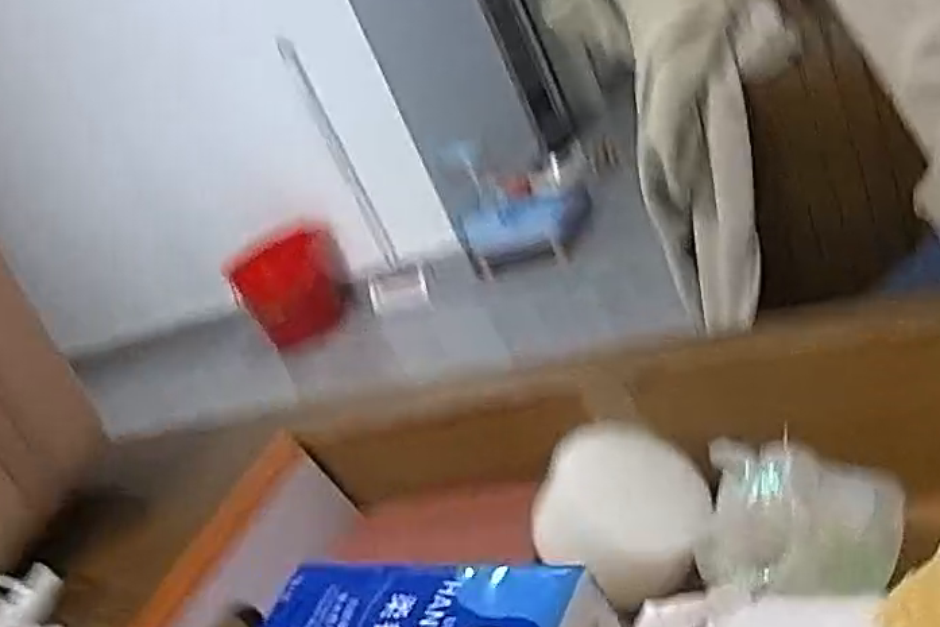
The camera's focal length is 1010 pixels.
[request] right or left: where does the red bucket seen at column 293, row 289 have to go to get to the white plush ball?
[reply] right
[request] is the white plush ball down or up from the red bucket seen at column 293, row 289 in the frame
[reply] down
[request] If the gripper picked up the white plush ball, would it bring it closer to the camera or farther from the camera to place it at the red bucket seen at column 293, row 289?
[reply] farther
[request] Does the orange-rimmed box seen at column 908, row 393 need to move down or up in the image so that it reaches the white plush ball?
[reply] down
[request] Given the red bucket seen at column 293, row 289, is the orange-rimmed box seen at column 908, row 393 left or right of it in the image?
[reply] right
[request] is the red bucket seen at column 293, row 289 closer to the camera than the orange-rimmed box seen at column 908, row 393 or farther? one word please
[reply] farther
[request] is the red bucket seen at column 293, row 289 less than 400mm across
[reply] yes
